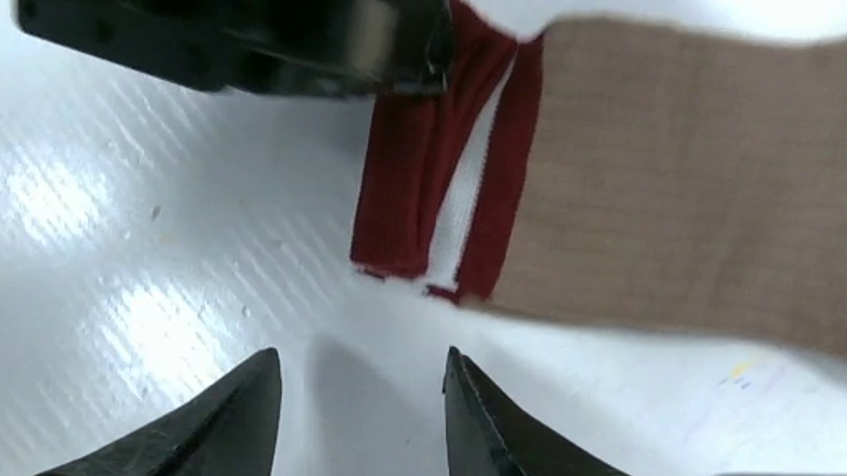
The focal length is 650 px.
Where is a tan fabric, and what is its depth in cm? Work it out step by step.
Location: (713, 183)
Edge pixels: (695, 331), (702, 36)
Span in the image = √((702 − 695)² + (331 − 36)²) = 295 px
Real span ≈ 8.2 cm
Distance from the camera = focal length × real span / span in the image = 650 × 8.2 / 295 = 18.1 cm
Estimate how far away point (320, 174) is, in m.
0.178
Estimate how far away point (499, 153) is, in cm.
17.9
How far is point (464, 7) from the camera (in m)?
0.174
